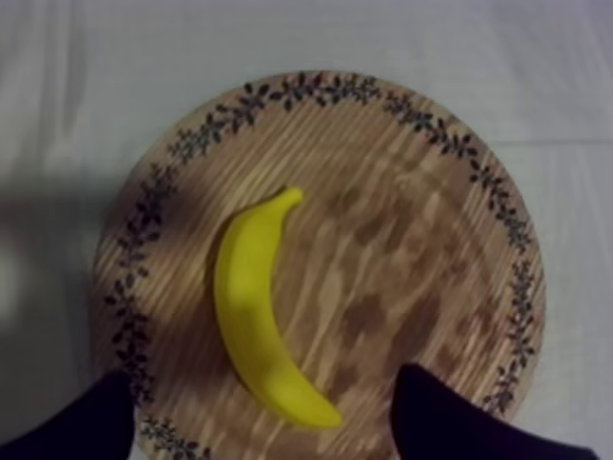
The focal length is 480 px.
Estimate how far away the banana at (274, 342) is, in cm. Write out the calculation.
Physical size ≈ 14.2 cm
Opposite edges: (251, 208), (288, 420)
Apparent size = √((288 − 251)² + (420 − 208)²) = 215 px
Depth = focal length × physical size / apparent size = 480 × 14.2 / 215 = 31.7 cm
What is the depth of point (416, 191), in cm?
33.2
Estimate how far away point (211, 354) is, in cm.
31.0
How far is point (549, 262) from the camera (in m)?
0.343
